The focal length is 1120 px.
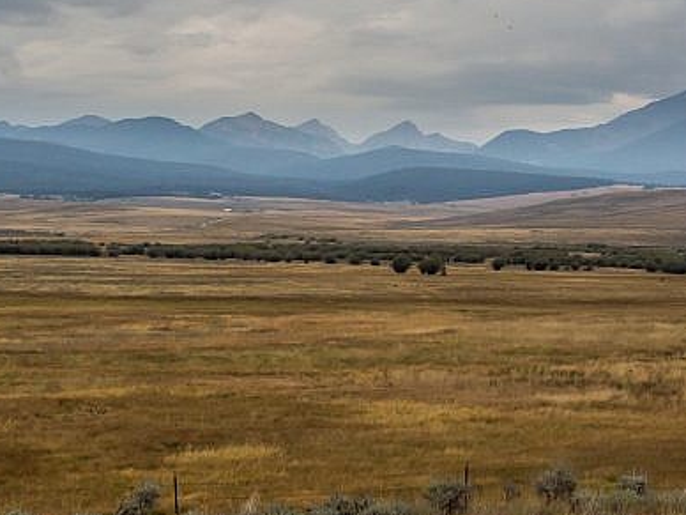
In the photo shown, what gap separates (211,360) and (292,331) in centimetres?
1240

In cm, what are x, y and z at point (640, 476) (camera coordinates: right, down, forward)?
(648, 477, 2388)

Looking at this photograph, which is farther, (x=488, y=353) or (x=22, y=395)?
(x=488, y=353)

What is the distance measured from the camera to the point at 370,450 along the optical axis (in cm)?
3314

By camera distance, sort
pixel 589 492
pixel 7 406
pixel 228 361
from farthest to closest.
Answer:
pixel 228 361 → pixel 7 406 → pixel 589 492

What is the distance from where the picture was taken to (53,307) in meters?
81.4

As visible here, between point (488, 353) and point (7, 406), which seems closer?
point (7, 406)

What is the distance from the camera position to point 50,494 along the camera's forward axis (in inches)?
1118

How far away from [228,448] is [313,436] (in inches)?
125

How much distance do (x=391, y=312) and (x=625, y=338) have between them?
20.4 metres

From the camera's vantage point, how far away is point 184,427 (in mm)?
37527

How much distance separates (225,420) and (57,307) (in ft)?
150

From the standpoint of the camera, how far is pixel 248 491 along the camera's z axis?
28147 millimetres

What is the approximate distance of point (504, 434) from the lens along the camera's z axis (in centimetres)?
3537

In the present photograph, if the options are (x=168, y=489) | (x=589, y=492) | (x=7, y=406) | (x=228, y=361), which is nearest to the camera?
(x=589, y=492)

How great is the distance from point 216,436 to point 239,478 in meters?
6.36

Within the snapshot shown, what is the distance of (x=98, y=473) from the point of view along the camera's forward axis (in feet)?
102

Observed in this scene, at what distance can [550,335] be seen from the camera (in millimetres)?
62634

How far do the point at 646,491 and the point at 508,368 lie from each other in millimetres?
27592

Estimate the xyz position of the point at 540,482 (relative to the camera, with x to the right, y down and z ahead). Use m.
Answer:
(4.01, 4.56, 22.44)

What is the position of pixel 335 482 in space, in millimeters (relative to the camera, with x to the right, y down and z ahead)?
(-166, 5767, 28763)

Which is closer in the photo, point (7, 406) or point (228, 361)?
point (7, 406)

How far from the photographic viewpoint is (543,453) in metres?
32.1
